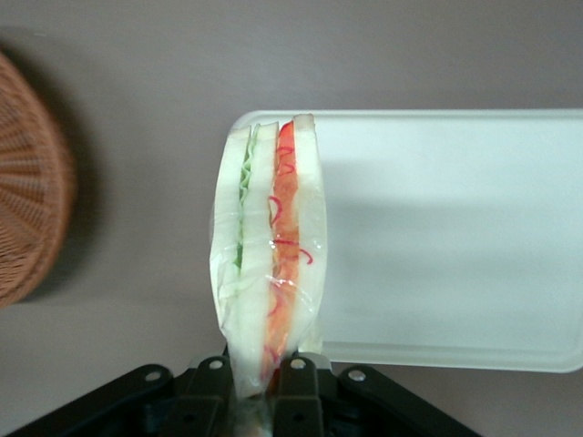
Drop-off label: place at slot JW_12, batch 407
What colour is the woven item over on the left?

It is reddish-brown.

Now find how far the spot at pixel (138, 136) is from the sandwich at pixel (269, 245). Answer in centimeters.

28.0

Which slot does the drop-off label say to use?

Slot JW_12

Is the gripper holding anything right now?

Yes, it is holding a sandwich in clear wrapping.

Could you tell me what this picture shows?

A black gripper holds a plastic-wrapped sandwich beside a pale rectangular tray, with part of a wicker basket at the left on a grey surface.

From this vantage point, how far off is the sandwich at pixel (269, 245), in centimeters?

14.1

